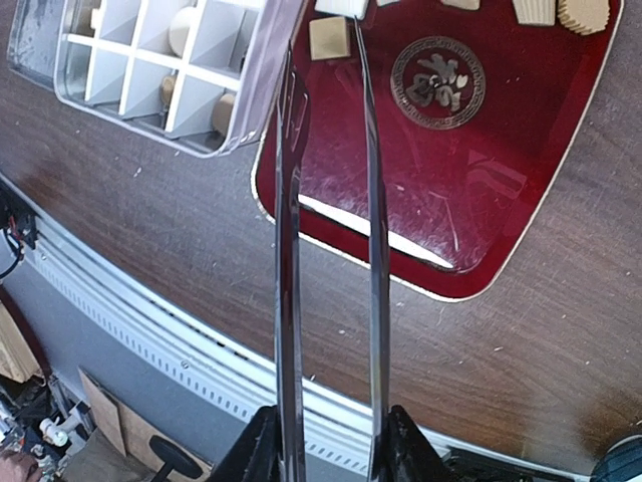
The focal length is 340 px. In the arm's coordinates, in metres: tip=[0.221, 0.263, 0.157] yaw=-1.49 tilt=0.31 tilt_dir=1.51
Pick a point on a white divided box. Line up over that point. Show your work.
White divided box: at (112, 65)
Going straight down, the gripper lands at: (331, 420)
Gap right in the image ≈ -0.194 m
Gap up in the image ≈ 0.136 m
Image right, in the arm's axes = (cos(yaw), sin(yaw)) = (cos(-1.49), sin(-1.49)) = (0.081, -0.997)
Image up, in the arm's axes = (-sin(yaw), cos(yaw)) = (0.997, 0.081)
Move = gap right × image right + gap up × image up = -0.194 × (0.081, -0.997) + 0.136 × (0.997, 0.081) = (0.120, 0.204) m
New position = tip + move = (0.221, 0.263) + (0.120, 0.204) = (0.341, 0.467) m
Length of the move = √(0.120² + 0.204²) = 0.237 m
Already lined up (within 0.02 m)? 0.237 ≥ 0.02, so no
